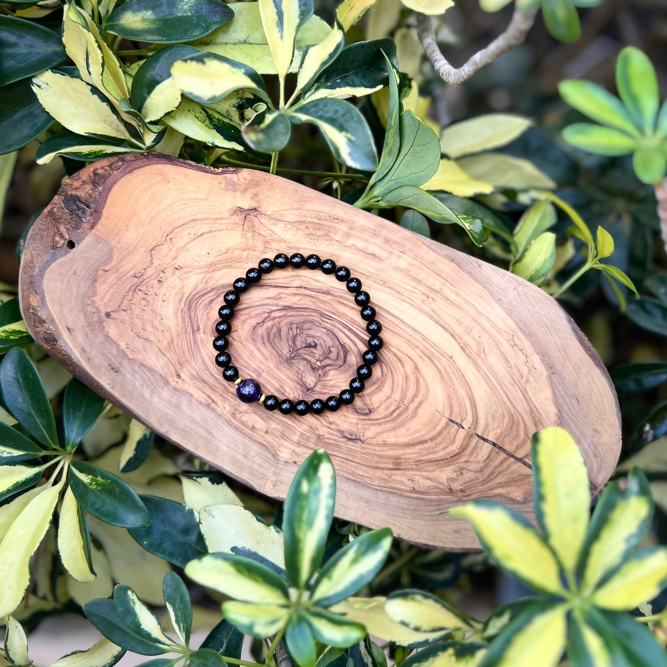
The live edge wood slab located at (309, 341) less wide than 30 cm?
Answer: Yes
The beaded bracelet located at (253, 385) less wide than 10 cm?
Answer: Yes
So how long's the variegated green and yellow leaf located at (308, 516)? In centimetres, please.
Answer: 5.2
Do you think the variegated green and yellow leaf located at (308, 516) or the beaded bracelet located at (253, 385) is closer to the camera?
Answer: variegated green and yellow leaf
The live edge wood slab located at (309, 341) — how long is it? In centimetres, please.
Answer: 29.7
Give an estimate of the overall length of the yellow leaf located at (561, 493). In centimetres, please.
Answer: 5.3
distance from camera to the dark green leaf located at (118, 628)? In centimetres, please.
Answer: 39.3
As seen in the photo, which lies farther from the camera: the yellow leaf located at (561, 493) or the twig located at (481, 56)?
Answer: twig
